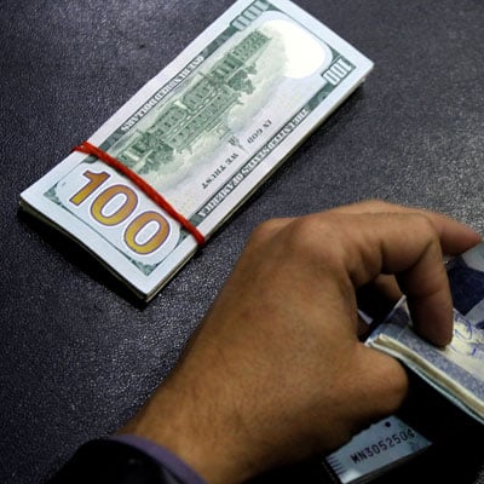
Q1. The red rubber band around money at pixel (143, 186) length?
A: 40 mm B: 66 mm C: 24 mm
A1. B

